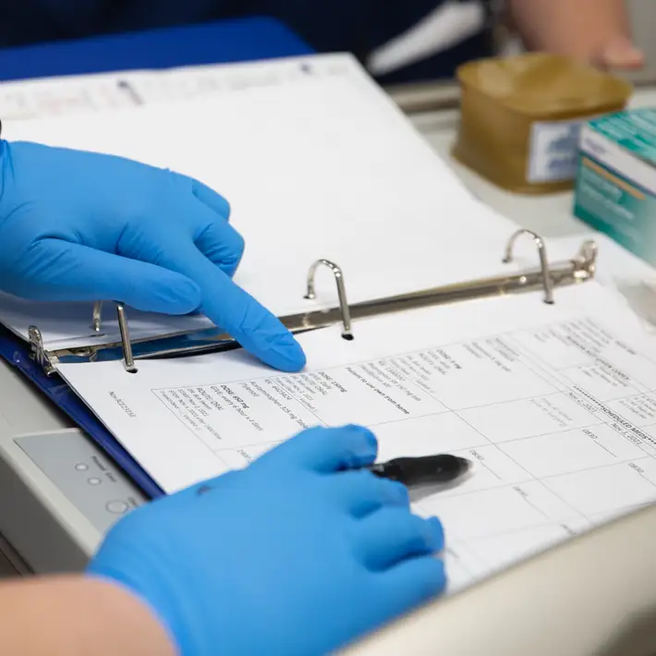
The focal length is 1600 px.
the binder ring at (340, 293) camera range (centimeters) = 75.0
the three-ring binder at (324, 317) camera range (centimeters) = 76.2
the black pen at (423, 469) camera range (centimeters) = 64.9
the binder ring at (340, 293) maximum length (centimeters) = 4.0
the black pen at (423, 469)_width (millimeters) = 11
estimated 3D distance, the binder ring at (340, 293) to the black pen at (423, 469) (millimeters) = 130
